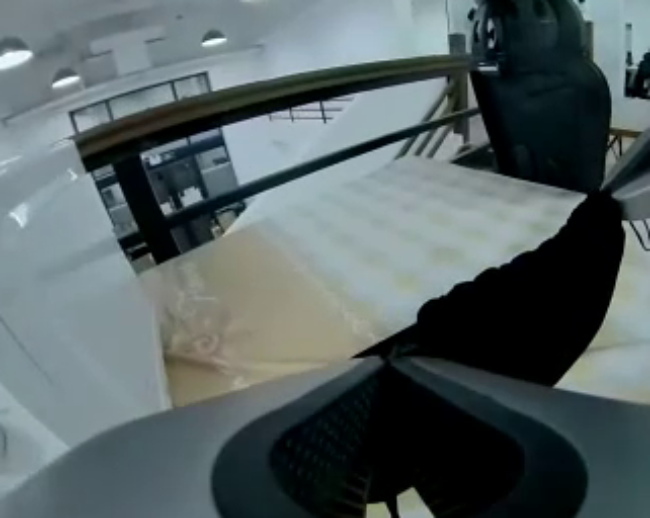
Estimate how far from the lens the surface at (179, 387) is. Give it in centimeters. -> 31.6
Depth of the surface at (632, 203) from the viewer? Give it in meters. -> 0.136
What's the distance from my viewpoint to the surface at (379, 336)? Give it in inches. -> 12.5
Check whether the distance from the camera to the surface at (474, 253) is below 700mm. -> Yes.
